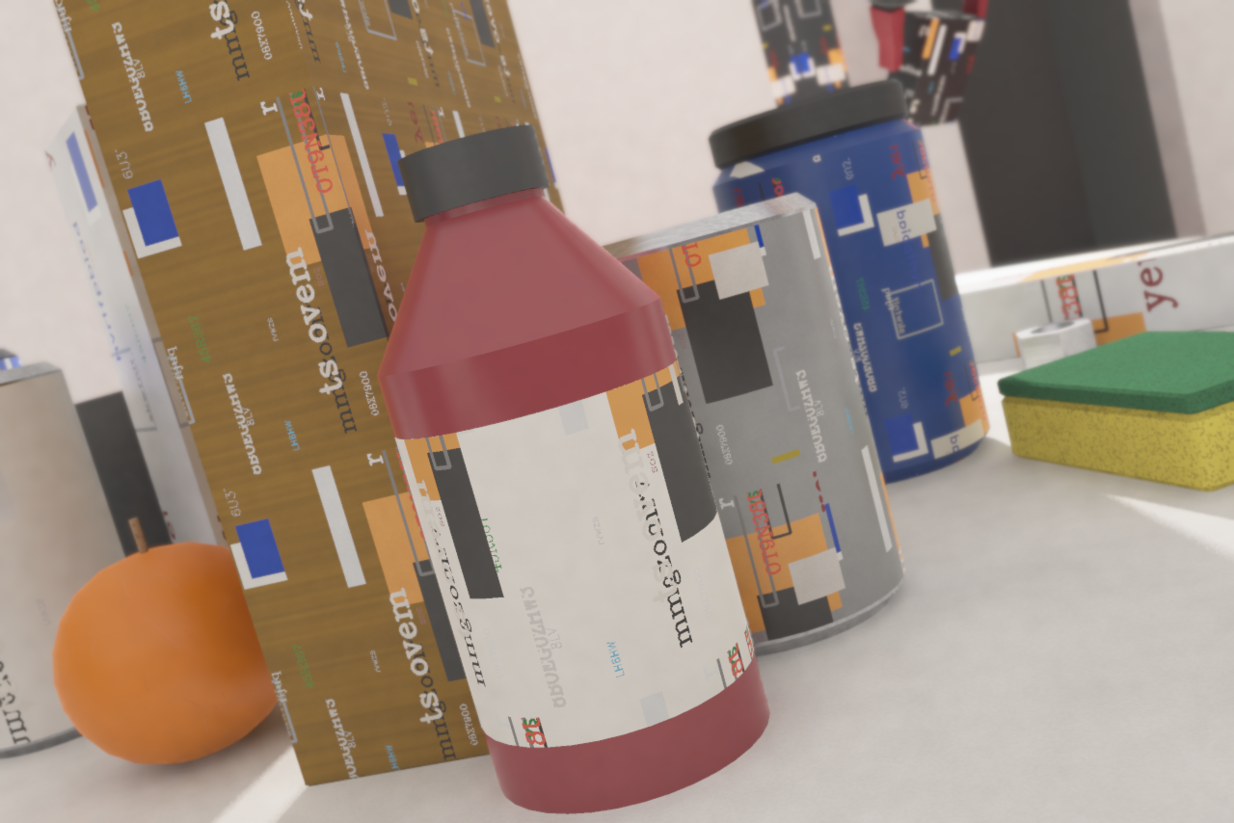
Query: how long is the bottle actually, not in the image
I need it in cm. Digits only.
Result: 13.9
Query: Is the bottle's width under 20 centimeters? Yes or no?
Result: Yes
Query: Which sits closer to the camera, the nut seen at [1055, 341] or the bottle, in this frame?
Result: bottle
